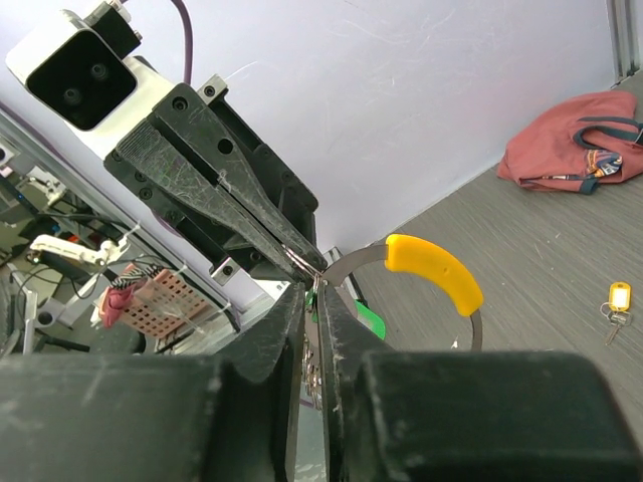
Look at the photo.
Measure how far the red cloth pouch near <571, 153> and the spot at pixel <132, 291> are from each other. Answer: roughly 95.8 cm
Let me check the distance from the spot at pixel <170, 295> to the brass-gold key near <611, 333>. Answer: roughly 86.8 cm
Depth reading at the spot at pixel <48, 140>? Answer: roughly 67.3 cm
In this picture, how far from the camera is the red cloth pouch near <571, 153>? Answer: roughly 68.0 cm
Give me the range from the camera to the brass-gold key near <611, 333>. Answer: roughly 49.5 cm
Say which is nearer to the lens: the spot at pixel <541, 316> or the spot at pixel <170, 295>. Answer: the spot at pixel <541, 316>
